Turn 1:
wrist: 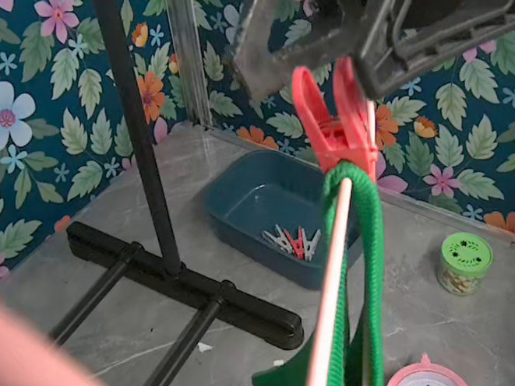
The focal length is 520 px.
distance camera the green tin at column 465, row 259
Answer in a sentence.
Measured from the camera, the green tin at column 465, row 259 is 68.3 centimetres away.

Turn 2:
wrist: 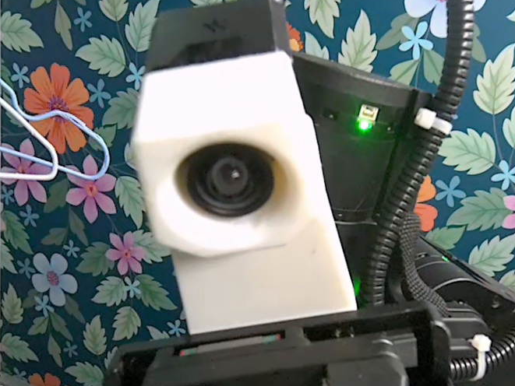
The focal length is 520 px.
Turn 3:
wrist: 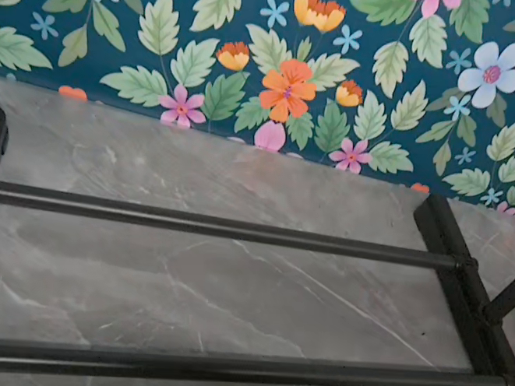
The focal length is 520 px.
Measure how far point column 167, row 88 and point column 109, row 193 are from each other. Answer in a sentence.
The straight-line distance between point column 167, row 88 and point column 109, row 193 is 16.7 centimetres.

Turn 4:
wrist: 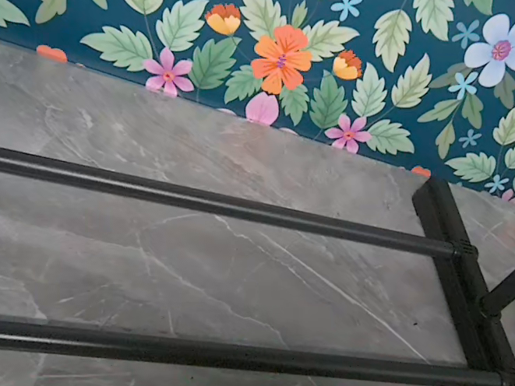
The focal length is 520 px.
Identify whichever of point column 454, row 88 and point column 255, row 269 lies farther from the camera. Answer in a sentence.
Of point column 454, row 88 and point column 255, row 269, the one sitting further away is point column 454, row 88.

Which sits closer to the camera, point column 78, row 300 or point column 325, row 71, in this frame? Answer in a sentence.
Comparing point column 78, row 300 and point column 325, row 71, the smaller distance from the camera belongs to point column 78, row 300.

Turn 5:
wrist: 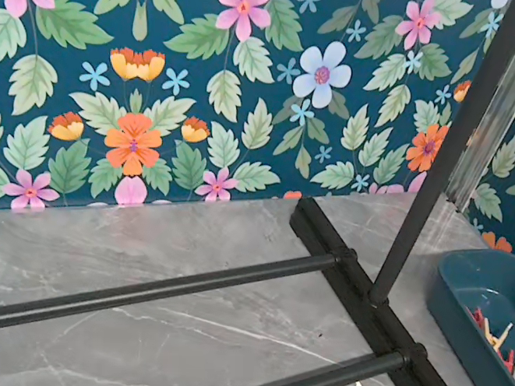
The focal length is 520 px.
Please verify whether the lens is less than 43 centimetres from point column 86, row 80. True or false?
false

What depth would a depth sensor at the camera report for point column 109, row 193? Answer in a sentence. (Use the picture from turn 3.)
The range from the camera to point column 109, row 193 is 57.5 centimetres.

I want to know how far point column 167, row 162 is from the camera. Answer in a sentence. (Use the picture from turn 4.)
The estimated depth of point column 167, row 162 from the camera is 57.7 centimetres.

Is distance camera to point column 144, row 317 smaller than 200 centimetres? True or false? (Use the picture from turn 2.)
true

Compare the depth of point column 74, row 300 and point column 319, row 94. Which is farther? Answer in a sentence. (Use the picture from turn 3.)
Comparing point column 319, row 94 and point column 74, row 300, the more distant object is point column 319, row 94.

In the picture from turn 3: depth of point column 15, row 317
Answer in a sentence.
The depth of point column 15, row 317 is 44.3 centimetres.

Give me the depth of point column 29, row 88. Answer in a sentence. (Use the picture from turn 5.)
The camera is separated from point column 29, row 88 by 61.6 centimetres.

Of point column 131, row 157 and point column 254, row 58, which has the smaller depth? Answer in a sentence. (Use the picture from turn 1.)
Comparing point column 131, row 157 with point column 254, row 58, the nearer to the camera is point column 254, row 58.

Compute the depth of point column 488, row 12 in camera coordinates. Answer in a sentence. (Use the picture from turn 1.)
The z-distance from the camera to point column 488, row 12 is 17.3 centimetres.

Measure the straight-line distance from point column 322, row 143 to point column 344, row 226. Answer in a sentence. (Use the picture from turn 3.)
The segment joining point column 322, row 143 and point column 344, row 226 has a length of 13.2 centimetres.

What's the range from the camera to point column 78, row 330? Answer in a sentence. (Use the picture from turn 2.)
The range from the camera to point column 78, row 330 is 90.4 centimetres.

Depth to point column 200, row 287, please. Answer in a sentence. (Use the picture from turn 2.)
As far as I can tell, point column 200, row 287 is 14.8 centimetres from the camera.

